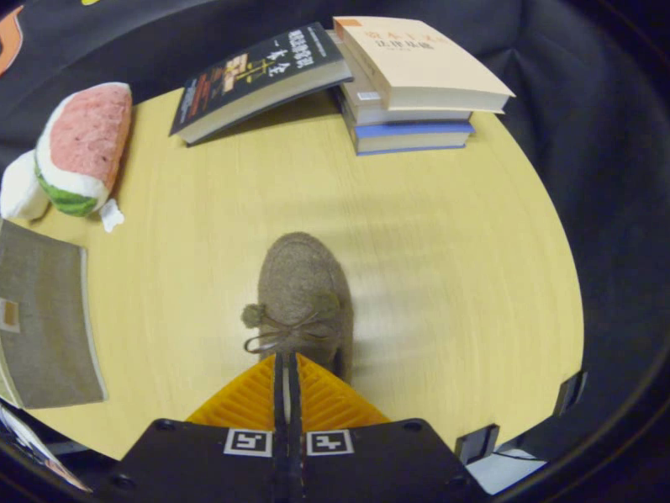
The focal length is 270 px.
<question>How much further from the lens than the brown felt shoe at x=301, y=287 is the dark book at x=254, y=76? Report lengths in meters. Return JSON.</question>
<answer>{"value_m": 0.069}</answer>
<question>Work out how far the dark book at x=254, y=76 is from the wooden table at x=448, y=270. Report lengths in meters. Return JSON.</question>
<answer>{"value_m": 0.361}</answer>
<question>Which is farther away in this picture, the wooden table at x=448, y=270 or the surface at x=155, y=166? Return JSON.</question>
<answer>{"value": "surface at x=155, y=166"}</answer>
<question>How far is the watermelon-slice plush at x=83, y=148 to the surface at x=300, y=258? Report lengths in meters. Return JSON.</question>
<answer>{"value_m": 0.360}</answer>
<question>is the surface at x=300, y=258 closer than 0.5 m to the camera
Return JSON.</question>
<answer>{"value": true}</answer>
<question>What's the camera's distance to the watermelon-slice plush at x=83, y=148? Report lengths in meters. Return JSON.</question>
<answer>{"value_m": 0.224}</answer>
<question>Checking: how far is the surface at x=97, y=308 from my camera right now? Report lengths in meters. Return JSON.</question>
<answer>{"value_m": 0.256}</answer>
